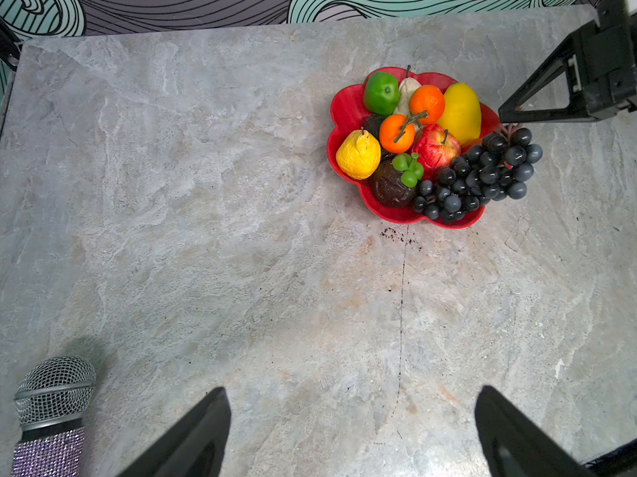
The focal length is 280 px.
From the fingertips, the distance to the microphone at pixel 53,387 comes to 0.293 m.
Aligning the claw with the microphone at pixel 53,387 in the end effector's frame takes 0.249 m to the left and 0.120 m down.
